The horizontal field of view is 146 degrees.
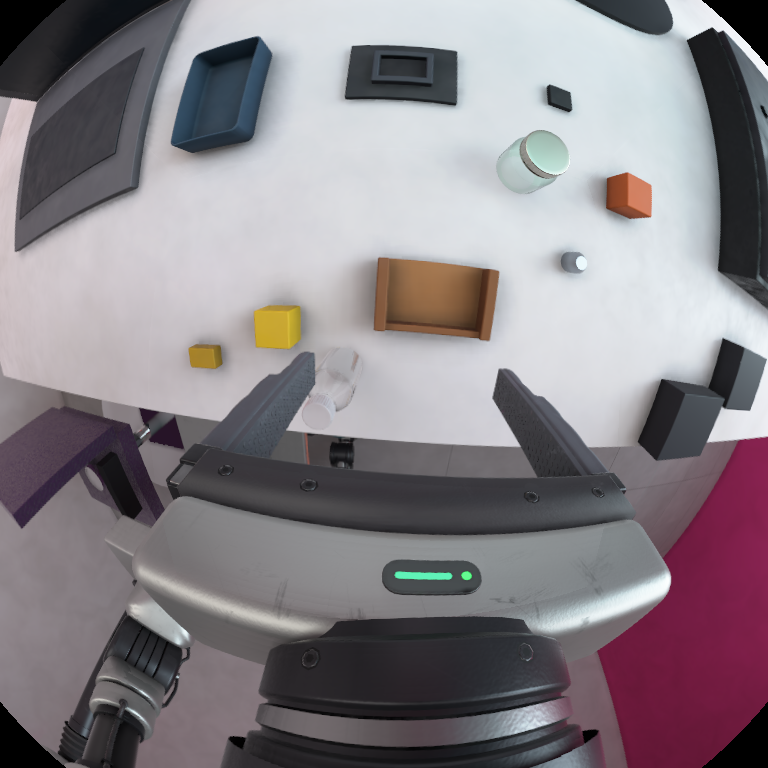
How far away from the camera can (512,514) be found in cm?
6.4

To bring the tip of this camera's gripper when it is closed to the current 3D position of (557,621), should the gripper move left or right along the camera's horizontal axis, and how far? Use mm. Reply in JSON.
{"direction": "right", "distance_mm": 17}

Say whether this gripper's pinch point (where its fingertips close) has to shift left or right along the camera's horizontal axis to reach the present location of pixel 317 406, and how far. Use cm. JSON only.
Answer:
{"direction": "left", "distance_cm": 6.9}

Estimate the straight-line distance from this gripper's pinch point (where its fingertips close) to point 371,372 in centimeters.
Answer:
15.7

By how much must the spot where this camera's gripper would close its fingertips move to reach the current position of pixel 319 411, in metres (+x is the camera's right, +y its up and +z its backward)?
(-0.067, -0.028, -0.029)

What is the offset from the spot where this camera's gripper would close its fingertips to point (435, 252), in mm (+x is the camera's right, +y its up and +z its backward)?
(40, 137, -95)

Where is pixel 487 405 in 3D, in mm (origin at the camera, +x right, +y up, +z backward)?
(133, -28, -371)

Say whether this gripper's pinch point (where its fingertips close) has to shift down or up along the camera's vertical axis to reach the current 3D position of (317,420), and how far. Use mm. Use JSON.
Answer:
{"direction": "down", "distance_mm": 36}

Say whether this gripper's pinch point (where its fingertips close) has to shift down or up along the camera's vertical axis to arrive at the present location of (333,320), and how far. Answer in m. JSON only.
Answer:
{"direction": "up", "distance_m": 0.068}

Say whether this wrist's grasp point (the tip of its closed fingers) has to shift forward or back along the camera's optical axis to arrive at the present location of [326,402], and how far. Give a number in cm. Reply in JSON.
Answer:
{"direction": "forward", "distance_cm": 3.4}

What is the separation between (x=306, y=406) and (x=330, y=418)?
22 mm

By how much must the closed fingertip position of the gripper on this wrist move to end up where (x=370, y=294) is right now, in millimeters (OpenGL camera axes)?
(-31, 94, -117)

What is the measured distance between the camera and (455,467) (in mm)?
1340

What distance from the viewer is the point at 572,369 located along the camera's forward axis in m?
0.34

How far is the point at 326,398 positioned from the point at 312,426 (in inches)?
1.03

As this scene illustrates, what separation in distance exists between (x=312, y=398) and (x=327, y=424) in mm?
25

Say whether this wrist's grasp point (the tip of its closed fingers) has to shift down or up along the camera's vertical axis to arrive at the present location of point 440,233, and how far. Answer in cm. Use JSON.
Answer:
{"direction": "up", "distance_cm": 15.7}

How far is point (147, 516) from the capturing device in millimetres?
872

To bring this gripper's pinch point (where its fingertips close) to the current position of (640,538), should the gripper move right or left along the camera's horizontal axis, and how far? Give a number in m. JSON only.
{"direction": "right", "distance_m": 0.050}

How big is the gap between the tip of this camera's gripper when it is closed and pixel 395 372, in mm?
152
